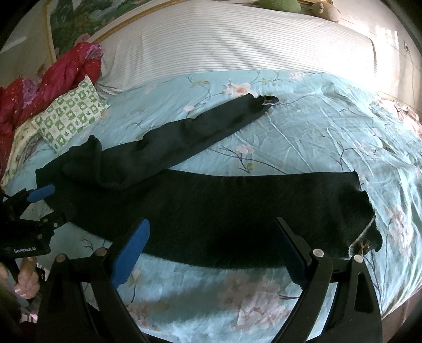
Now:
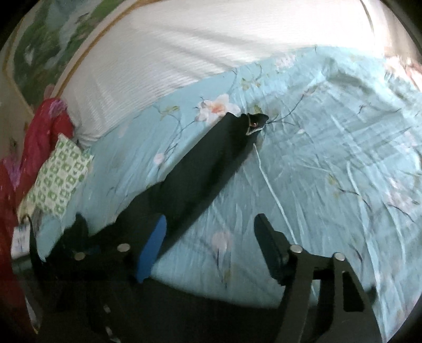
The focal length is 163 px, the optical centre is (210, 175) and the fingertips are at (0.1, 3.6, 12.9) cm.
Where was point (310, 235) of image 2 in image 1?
[304, 148]
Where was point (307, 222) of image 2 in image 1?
[302, 143]
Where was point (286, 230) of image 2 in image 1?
[288, 145]
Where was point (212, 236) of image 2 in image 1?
[236, 147]
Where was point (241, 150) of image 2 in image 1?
[257, 112]
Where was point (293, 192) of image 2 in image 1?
[292, 132]
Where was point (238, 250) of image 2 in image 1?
[257, 152]
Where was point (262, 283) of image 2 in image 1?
[277, 167]
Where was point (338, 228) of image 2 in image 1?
[321, 148]
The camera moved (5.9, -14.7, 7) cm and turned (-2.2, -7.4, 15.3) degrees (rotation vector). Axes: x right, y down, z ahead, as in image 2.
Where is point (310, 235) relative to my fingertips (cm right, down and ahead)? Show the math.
In image 1: (304, 148)
Lens distortion: too large to triangulate
Depth by eye ≈ 12.6 cm
Right of the camera ≈ 9.6 cm
Down from the camera ≈ 5.8 cm
From the fingertips = (right, down, depth) − fingertips = (9.6, 5.8, 12.6) − (0.1, 3.6, 12.9) = (9.5, 2.2, -0.3) cm
Would the fingertips close on that exact spot? no
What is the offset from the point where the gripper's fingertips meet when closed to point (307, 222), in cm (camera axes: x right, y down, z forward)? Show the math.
In image 1: (302, 143)
Lens distortion: too large to triangulate
Depth by eye ≈ 13.6 cm
Right of the camera ≈ 9.7 cm
Down from the camera ≈ 4.6 cm
From the fingertips = (right, down, depth) − fingertips = (9.7, 4.6, 13.6) − (0.1, 3.6, 12.9) = (9.6, 1.0, 0.7) cm
Would the fingertips close on that exact spot? no
